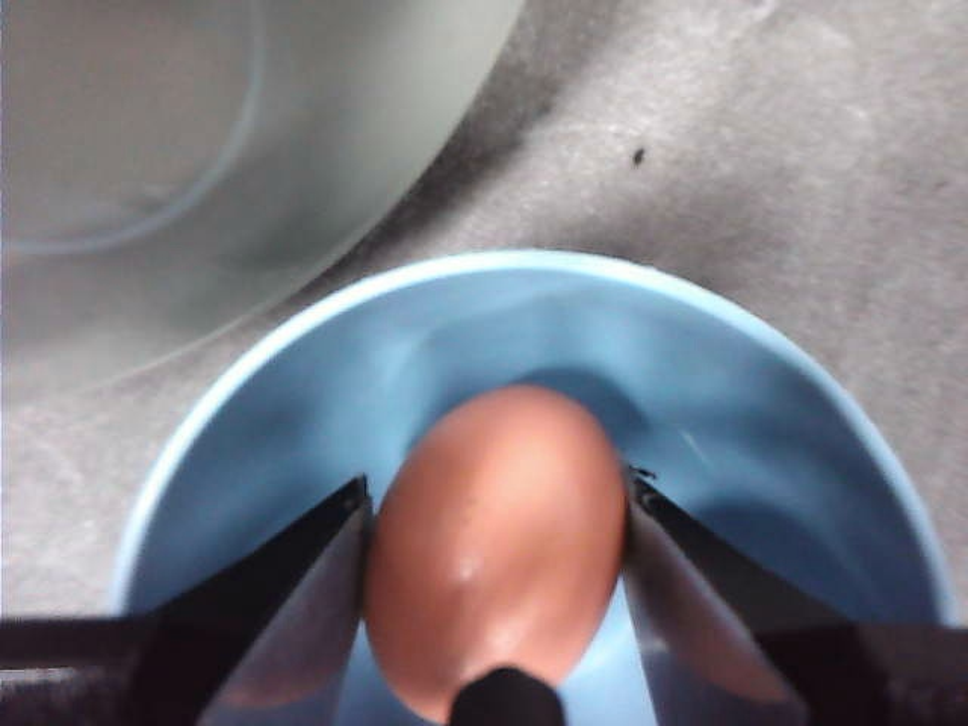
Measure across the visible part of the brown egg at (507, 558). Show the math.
Actual size ≈ 4.0 cm
Endpoints: (375, 530), (614, 581)
Size in pixels = √((614 - 375)² + (581 - 530)²) = 244 px
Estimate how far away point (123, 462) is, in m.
0.161
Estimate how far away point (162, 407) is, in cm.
16.1
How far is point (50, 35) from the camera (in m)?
0.133
